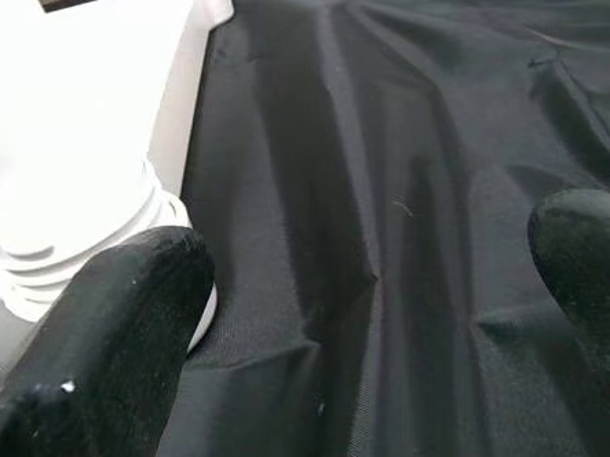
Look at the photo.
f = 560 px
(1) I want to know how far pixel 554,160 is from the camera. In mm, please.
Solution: Its depth is about 216 millimeters.
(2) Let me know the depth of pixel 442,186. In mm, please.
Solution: Somewhere near 216 millimeters.
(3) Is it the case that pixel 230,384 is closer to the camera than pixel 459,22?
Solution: Yes
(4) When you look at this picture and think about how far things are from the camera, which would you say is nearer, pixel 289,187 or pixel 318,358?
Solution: pixel 318,358
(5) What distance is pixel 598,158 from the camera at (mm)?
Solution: 209 millimeters.
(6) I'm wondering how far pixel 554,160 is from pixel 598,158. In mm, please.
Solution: About 16 millimeters.
